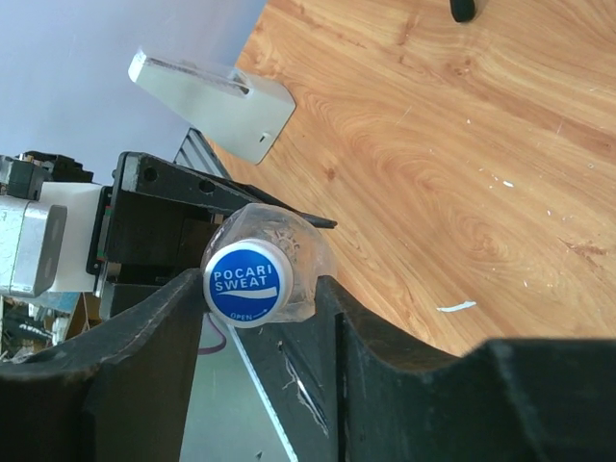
whats the distance gripper tips -> the cap at pixel <249, 269>
Approximately 1.7 cm.
lateral delta fingertips to the bottle at pixel <269, 254>
Approximately 0.4 cm to the right.
